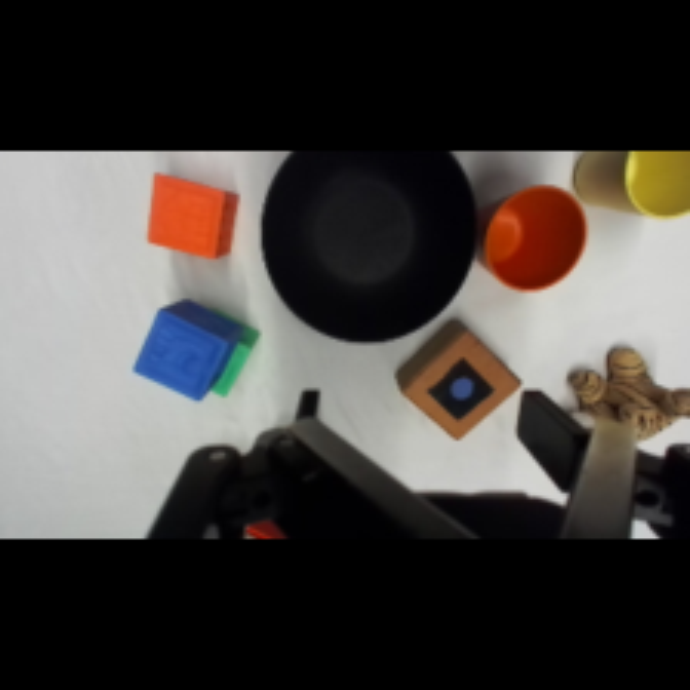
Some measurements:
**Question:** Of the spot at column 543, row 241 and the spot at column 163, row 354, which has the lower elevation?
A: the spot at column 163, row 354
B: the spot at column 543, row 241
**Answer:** B

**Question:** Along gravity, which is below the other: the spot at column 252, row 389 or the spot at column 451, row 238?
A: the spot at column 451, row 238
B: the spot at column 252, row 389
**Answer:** B

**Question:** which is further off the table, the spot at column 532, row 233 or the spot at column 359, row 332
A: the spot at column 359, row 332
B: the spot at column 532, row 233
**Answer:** A

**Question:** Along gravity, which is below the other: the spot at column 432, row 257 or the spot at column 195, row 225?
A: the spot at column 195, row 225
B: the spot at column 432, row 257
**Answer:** B

